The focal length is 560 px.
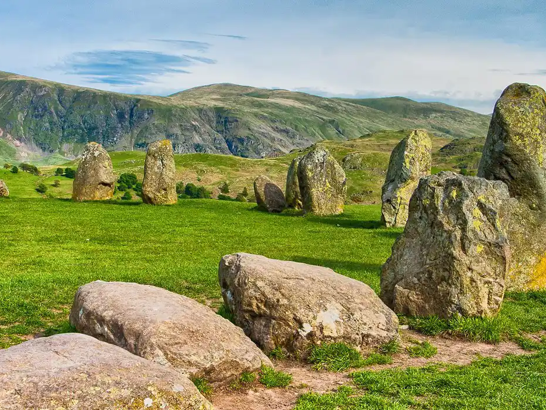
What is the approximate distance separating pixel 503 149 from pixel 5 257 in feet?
46.9

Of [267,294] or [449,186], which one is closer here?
[267,294]

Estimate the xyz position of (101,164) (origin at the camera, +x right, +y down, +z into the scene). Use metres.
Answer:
(-10.25, -2.39, 32.97)

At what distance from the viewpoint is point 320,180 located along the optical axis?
29.5 meters

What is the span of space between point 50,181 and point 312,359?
162 feet

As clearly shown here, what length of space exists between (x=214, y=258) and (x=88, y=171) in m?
18.1

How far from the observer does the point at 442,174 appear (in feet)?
41.5

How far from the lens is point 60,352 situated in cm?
602

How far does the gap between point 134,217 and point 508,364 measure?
66.5 ft

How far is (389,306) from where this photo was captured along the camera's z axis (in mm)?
11710

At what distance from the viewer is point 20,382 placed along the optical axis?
17.3ft

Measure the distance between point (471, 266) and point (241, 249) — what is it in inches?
385

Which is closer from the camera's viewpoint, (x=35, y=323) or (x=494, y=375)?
(x=494, y=375)

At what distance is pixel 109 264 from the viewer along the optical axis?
15874 mm

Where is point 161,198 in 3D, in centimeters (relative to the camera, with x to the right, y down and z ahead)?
(-646, -38, 3198)

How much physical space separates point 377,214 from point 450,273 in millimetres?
20209

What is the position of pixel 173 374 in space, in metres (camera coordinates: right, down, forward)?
(-1.08, 1.85, 6.04)

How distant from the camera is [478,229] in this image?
11238 mm

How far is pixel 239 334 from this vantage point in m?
8.21

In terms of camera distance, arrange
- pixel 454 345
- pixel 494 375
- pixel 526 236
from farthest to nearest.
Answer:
pixel 526 236
pixel 454 345
pixel 494 375

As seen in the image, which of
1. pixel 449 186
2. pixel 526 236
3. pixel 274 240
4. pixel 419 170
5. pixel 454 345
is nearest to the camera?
pixel 454 345

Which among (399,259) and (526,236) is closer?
(399,259)

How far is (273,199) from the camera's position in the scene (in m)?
31.7
